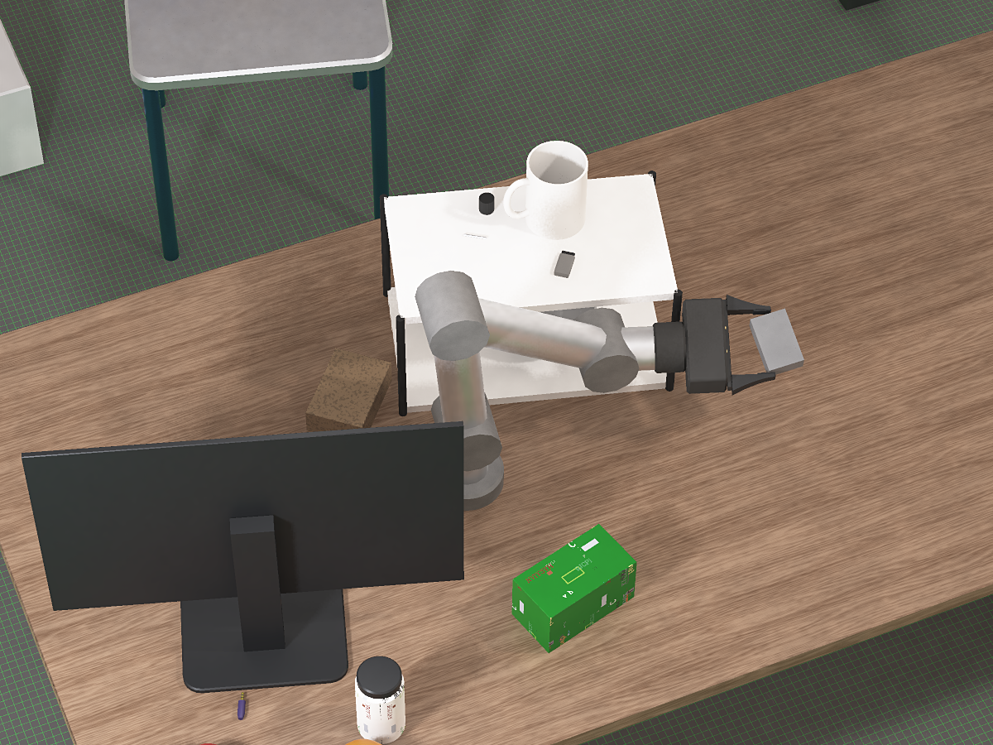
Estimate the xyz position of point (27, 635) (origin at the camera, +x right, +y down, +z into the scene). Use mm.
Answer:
(-752, 421, 4448)

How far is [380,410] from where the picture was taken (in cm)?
397.0

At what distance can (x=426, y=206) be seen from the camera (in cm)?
393.0

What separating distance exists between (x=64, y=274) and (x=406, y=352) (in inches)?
44.00

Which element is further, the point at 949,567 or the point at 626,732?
the point at 626,732

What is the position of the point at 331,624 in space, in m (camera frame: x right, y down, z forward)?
(-0.222, 0.339, 3.728)

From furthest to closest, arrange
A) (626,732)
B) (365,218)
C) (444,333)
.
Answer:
(365,218)
(626,732)
(444,333)

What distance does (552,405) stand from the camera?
3978 millimetres

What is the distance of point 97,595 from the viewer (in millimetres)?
3611

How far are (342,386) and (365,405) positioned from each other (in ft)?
0.154

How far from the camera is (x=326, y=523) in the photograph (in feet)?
11.601

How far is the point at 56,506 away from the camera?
345.2 cm

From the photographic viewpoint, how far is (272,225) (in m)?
5.002

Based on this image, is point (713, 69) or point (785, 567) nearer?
point (785, 567)

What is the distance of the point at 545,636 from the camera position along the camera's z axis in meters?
3.691

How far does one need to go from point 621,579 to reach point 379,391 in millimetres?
479

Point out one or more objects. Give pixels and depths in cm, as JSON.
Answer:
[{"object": "plug", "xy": [564, 264], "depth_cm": 385.3}, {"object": "box", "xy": [348, 392], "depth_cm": 393.5}]

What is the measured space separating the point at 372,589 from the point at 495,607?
169 millimetres
